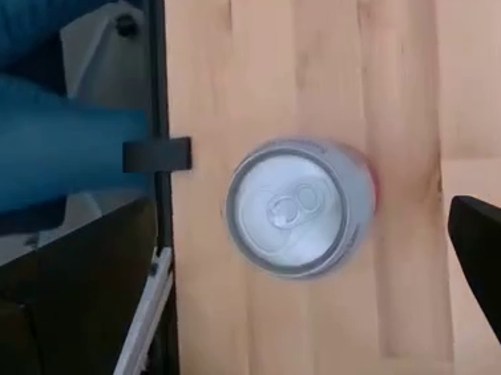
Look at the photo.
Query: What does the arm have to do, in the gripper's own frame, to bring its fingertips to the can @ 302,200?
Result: 0.3cm to the right, 2.6cm down, 5.4cm forward
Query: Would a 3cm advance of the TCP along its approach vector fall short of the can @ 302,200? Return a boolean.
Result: True
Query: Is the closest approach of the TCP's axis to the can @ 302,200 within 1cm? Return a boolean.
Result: False
